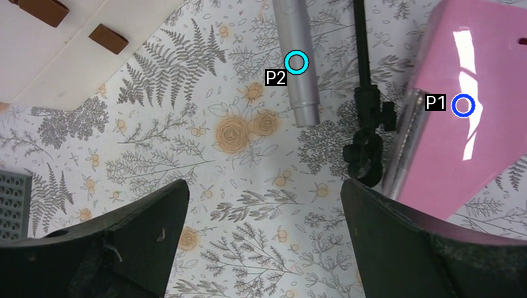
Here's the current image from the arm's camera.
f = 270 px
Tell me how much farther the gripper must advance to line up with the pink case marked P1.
6.7 centimetres

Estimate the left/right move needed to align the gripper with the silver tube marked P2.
3.1 centimetres right

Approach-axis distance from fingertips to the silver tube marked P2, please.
16.0 centimetres

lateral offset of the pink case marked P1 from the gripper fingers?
14.3 centimetres right

